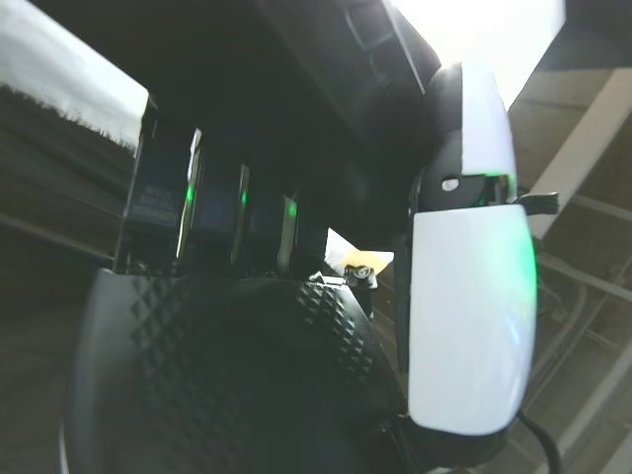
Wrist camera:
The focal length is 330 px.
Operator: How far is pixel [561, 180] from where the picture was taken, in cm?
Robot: 157.7 cm
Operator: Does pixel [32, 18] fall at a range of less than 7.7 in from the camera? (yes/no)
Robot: no
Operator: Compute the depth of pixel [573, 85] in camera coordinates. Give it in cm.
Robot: 166.3 cm
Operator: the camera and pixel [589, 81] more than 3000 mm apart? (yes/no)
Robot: no
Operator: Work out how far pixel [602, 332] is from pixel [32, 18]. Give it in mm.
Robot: 2190 mm
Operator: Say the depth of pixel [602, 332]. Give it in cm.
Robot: 160.2 cm
